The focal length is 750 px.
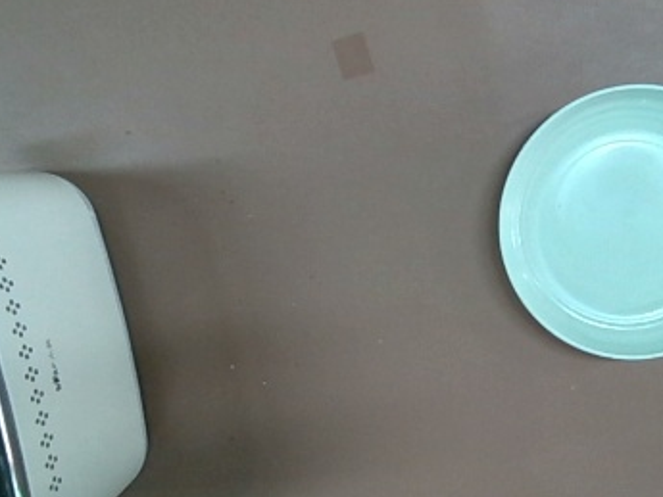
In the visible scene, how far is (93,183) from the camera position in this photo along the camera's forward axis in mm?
585

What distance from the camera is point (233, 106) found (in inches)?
22.22

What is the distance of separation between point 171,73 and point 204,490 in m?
0.320

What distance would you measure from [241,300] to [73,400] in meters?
0.143

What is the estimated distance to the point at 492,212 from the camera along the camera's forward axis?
1.788ft

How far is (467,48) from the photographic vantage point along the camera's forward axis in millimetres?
535

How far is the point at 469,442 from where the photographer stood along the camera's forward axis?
56.6cm

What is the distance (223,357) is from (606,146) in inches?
12.90

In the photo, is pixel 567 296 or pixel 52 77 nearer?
pixel 567 296

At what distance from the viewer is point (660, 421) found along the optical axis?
543 mm

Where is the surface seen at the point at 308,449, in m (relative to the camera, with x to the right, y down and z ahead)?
(-0.016, 0.156, 0.584)

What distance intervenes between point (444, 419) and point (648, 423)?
0.157 metres

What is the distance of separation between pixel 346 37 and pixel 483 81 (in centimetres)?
10.5

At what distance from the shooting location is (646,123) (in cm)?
51.2

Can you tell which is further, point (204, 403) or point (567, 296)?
point (204, 403)

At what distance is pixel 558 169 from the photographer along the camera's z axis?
52.4 cm

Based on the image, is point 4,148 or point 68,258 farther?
point 4,148

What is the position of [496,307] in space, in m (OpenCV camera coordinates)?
(0.125, 0.045, 0.552)

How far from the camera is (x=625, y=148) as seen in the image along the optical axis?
0.518m

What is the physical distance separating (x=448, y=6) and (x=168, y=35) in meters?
0.207

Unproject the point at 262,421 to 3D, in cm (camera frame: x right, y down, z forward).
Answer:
(-5.1, 13.3, 58.7)
